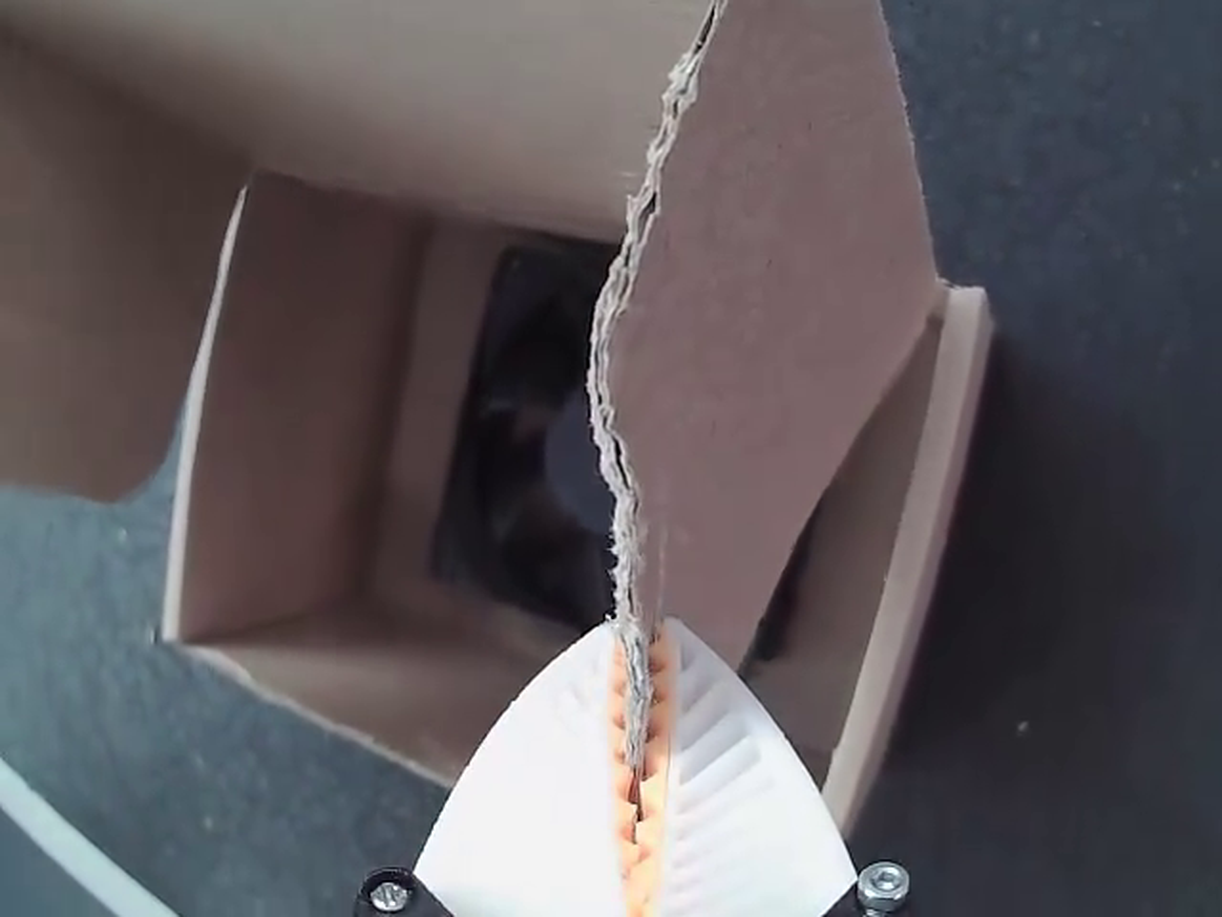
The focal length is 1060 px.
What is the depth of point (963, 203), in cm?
26.3
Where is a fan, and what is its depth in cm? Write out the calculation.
Pixel: (524, 530)
Edge pixels: (523, 247), (523, 608)
Span in pixels = 608 - 247 = 361 px
True span ≈ 10.5 cm
Depth = focal length · true span / span in pixels = 1060 · 10.5 / 361 = 30.8 cm
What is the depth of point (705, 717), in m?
0.124
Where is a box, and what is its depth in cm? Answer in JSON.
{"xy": [319, 472], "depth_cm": 29.9}
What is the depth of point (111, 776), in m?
0.384
